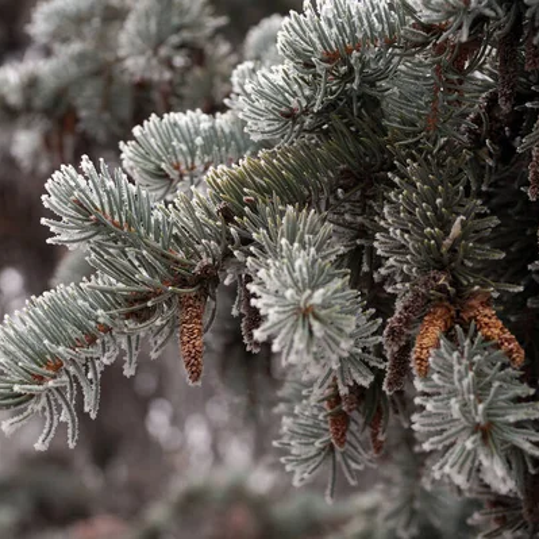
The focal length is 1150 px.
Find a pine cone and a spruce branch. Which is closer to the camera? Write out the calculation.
Pine cone: at (192, 334), depth ~ 39.1 cm
Spruce branch: at (308, 299), depth ~ 35.2 cm
Comparison: 35.2 < 39.1
Closer: spruce branch
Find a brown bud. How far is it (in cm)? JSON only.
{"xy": [431, 337], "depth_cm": 37.3}
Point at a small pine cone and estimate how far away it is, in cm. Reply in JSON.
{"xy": [405, 326], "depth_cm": 38.1}
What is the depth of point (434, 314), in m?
0.383
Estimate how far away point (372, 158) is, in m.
0.436
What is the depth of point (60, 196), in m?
0.393
